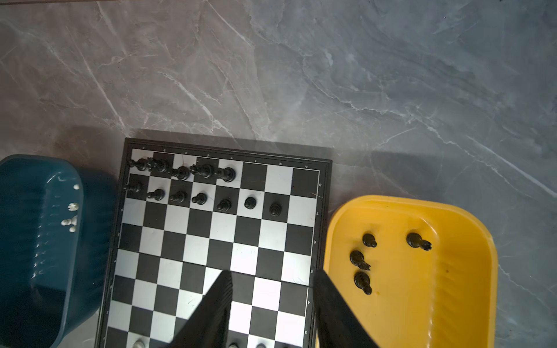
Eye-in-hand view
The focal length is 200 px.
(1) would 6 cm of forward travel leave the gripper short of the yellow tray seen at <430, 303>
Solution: Yep.
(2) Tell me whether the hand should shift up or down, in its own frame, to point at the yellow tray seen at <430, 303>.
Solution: Down.
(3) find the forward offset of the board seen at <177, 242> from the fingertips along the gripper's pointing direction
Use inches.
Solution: Roughly 5.8 in.
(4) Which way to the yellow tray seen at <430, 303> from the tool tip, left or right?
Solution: Right.
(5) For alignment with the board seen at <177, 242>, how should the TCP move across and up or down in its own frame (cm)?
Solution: 13.5 cm left and 12.9 cm down.
